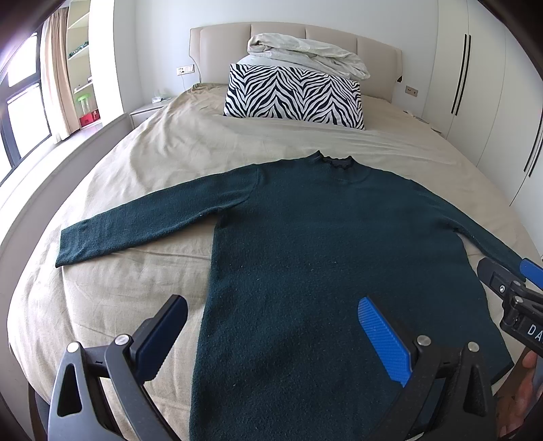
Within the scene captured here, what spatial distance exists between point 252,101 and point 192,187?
0.552 metres

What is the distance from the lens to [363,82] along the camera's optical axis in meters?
1.304

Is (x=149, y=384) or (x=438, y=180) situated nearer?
(x=149, y=384)

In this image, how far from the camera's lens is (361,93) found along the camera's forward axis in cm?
138.4

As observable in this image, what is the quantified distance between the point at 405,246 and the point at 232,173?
1.186 feet

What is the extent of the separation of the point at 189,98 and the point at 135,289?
130.2cm

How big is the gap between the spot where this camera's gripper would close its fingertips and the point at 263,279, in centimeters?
13.2

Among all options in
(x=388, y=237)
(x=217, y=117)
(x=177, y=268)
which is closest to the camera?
(x=177, y=268)

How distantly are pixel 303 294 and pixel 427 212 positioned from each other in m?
0.341

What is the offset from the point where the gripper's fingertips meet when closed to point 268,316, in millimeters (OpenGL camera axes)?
(-4, -58, -94)

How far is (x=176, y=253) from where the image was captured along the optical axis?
28.1 cm

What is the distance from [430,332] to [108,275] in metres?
0.466

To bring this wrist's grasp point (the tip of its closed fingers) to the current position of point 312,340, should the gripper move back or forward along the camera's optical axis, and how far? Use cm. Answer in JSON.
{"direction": "forward", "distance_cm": 7.4}

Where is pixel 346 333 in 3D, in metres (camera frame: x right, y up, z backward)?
(0.086, -0.114, -0.209)

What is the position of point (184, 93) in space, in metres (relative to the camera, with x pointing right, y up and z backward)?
(-0.625, 1.002, -1.133)

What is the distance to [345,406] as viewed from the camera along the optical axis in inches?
5.90

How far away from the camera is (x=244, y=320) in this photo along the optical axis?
221 mm

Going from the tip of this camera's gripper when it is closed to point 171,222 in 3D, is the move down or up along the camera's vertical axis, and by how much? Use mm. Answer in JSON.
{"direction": "up", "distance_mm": 56}

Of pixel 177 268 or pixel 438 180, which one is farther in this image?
pixel 438 180

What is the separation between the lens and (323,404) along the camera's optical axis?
0.505 feet

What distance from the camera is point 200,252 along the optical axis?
0.285 metres

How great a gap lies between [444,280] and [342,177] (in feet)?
0.982

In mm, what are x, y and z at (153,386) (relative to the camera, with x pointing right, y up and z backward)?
(-133, -169, -157)

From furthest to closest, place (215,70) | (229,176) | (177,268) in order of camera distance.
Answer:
1. (215,70)
2. (229,176)
3. (177,268)

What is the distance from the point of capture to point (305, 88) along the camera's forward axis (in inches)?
26.94

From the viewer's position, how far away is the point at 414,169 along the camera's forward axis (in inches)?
19.50

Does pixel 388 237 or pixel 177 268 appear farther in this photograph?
pixel 388 237
